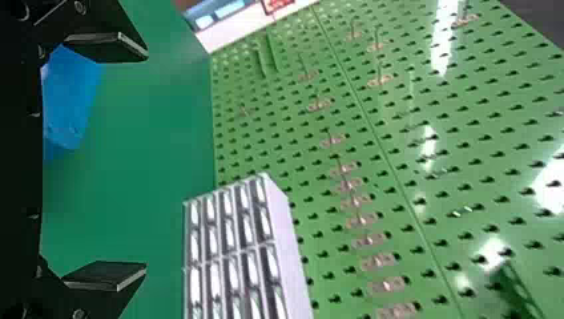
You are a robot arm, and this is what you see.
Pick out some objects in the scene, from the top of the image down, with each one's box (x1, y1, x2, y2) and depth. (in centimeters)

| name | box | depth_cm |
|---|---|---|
| green pegboard | [213, 0, 564, 319] | 71.6 |
| metal pegboard hook | [452, 0, 479, 29] | 86.5 |
| metal pegboard hook | [346, 17, 362, 41] | 101.5 |
| metal pegboard hook | [298, 52, 318, 81] | 99.5 |
| white slotted plastic box | [184, 173, 313, 319] | 57.3 |

